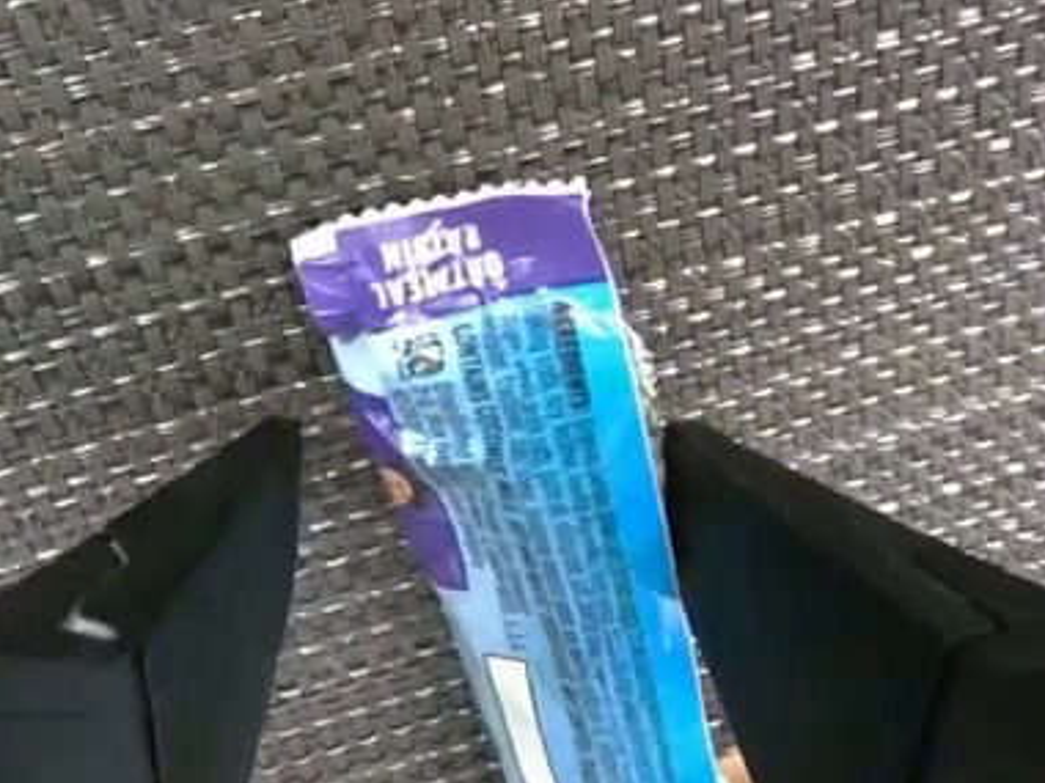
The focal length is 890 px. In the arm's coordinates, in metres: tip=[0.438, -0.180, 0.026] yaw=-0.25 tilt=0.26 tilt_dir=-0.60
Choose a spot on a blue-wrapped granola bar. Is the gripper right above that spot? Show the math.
Blue-wrapped granola bar: pixel (457, 284)
Spot straight below the gripper: (483, 457)
Error right in the picture ≈ -0.007 m
Error up in the picture ≈ 0.029 m
Picture right, in the arm's axes = (cos(yaw), sin(yaw)) = (cos(-0.25), sin(-0.25)) = (0.969, -0.247)
Picture up, in the arm's axes = (-sin(yaw), cos(yaw)) = (0.247, 0.969)
Move = error right · picture right + error up · picture up = -0.007 · (0.969, -0.247) + 0.029 · (0.247, 0.969) = (0.000, 0.030) m
New position = tip + move = (0.438, -0.180) + (0.000, 0.030) = (0.438, -0.150) m
Length of the move = √(0.000² + 0.030²) = 0.030 m
Lined up (within 0.02 m)? 0.030 ≥ 0.02, so no
